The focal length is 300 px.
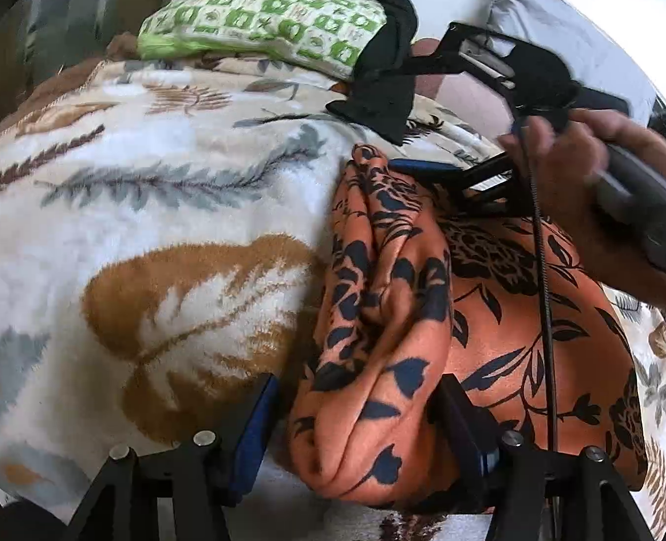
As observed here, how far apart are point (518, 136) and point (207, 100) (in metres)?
0.360

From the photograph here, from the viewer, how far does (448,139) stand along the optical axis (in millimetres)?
487

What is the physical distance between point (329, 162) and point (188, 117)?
17.9 cm

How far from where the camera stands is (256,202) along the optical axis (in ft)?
0.650

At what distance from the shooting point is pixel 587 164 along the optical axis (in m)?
0.082

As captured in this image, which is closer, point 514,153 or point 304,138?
point 514,153

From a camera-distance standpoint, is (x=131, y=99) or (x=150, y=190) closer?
(x=150, y=190)

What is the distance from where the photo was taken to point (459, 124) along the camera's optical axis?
0.530 m

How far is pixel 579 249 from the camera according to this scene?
3.78 inches

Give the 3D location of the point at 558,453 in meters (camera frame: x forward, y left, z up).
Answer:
(0.056, -0.064, -0.051)

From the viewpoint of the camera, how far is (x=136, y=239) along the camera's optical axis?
0.147m

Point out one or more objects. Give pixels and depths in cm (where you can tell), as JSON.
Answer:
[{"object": "green-and-white patterned pillow", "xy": [267, 21]}, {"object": "black garment", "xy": [385, 86], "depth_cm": 41.4}, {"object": "leaf-patterned blanket", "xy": [158, 209], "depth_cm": 16.9}]

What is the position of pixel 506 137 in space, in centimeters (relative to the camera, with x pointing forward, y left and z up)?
(14.5, -10.0, 8.1)

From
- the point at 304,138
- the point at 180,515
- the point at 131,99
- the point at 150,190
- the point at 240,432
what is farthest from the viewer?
the point at 131,99

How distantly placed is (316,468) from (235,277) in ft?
0.347

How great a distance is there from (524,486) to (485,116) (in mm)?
680

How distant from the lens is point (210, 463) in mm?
64

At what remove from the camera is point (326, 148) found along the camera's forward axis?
0.781 ft
